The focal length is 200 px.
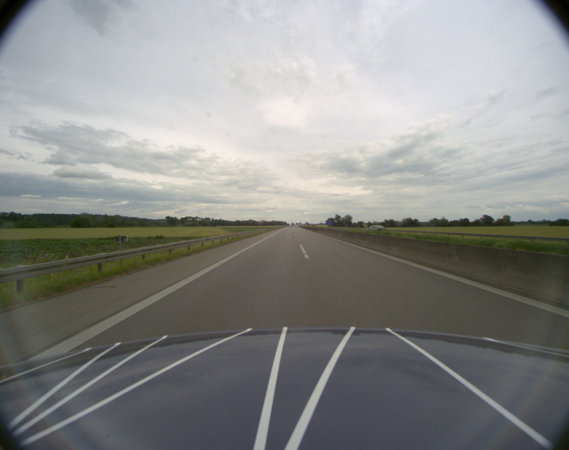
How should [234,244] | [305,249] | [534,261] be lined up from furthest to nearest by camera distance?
[234,244] → [305,249] → [534,261]

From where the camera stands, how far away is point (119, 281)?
255 inches

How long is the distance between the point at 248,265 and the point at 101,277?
4.76 m

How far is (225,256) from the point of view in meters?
11.2

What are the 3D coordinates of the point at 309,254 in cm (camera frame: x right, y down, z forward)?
(131, 148, 1102)

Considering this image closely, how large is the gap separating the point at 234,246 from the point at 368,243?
994 cm

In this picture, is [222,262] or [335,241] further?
[335,241]

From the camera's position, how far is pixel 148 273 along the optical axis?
24.8 feet

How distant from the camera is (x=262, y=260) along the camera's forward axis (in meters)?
9.48

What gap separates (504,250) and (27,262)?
32.2 m

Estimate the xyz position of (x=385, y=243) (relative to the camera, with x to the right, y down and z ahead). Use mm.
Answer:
(5149, 823, 10277)

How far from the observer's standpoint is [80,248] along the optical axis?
30.3m

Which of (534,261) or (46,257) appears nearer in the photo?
(534,261)

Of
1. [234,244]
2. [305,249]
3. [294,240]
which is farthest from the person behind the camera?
[294,240]

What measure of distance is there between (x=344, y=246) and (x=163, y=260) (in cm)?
1106

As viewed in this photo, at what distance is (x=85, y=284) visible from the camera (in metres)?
5.84

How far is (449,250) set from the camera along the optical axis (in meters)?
6.27

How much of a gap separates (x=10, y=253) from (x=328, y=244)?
41.3 meters

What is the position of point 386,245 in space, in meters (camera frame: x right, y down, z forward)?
(5.12, 0.92, 10.11)

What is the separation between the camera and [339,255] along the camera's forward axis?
10318mm

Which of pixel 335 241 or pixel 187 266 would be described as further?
pixel 335 241

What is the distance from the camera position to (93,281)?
19.8 feet

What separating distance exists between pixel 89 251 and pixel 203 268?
30.6 metres
